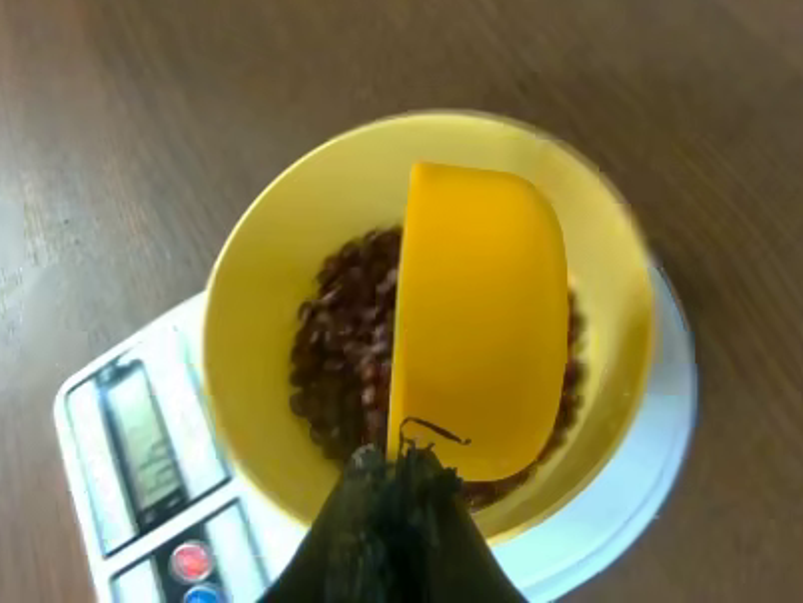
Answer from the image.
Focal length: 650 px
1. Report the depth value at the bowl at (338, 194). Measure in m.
0.207 m.
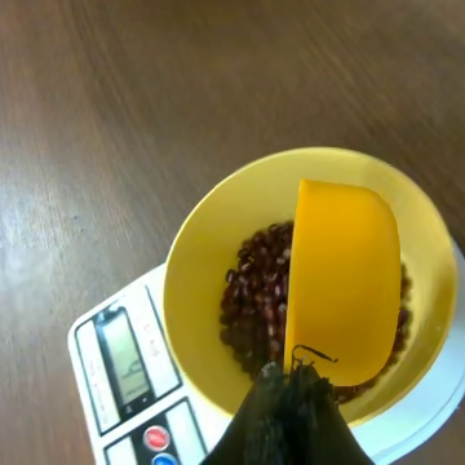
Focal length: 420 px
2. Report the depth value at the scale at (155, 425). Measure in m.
0.218 m.
